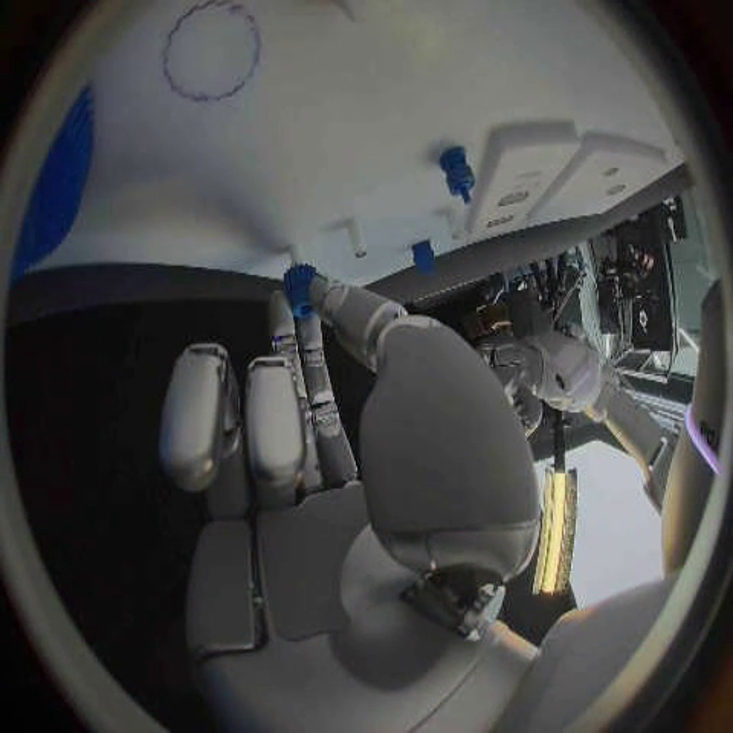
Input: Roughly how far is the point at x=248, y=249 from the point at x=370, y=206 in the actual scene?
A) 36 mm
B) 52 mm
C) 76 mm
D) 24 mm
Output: C) 76 mm
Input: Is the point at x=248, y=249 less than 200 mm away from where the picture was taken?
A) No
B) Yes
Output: B) Yes
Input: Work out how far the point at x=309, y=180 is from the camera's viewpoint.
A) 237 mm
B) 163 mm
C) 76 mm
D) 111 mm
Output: C) 76 mm
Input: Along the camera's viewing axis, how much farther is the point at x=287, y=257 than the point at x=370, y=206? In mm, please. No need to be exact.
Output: 23 mm
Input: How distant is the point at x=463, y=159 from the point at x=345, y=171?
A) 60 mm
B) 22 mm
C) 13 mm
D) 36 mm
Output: A) 60 mm
